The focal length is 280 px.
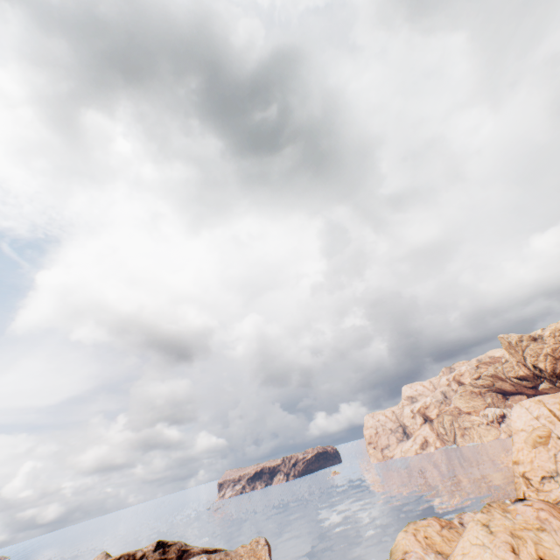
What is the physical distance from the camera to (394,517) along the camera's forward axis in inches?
3066

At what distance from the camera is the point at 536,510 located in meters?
21.8

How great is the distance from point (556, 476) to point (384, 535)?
39846 mm

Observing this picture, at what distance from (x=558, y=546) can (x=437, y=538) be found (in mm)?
27831

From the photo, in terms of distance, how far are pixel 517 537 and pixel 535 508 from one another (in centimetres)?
380

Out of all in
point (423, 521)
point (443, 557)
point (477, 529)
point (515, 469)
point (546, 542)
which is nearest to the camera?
point (546, 542)

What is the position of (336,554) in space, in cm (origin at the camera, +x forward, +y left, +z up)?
(6525, -1315, -6392)

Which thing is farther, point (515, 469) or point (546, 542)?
point (515, 469)

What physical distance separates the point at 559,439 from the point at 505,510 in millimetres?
58470

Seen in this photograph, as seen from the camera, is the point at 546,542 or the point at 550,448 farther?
the point at 550,448

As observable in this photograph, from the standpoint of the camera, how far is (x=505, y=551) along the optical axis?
1928cm

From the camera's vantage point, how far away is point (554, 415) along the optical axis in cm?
6131

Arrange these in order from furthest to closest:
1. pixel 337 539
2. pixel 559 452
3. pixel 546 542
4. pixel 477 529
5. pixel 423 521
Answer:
pixel 337 539 → pixel 559 452 → pixel 423 521 → pixel 477 529 → pixel 546 542

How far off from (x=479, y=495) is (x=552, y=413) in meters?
33.5

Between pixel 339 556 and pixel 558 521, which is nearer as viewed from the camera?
pixel 558 521

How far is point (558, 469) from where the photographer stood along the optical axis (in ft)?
192

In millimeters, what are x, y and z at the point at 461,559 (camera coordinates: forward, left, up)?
(20859, -13526, -20827)

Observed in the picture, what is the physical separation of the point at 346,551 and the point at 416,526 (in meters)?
35.0

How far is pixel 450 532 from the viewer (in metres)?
40.7

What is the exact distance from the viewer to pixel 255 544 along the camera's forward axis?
61812mm

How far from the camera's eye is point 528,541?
1959cm

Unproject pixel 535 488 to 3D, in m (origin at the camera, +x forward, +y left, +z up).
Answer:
(60.66, -55.44, -45.21)

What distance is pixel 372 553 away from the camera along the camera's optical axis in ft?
200
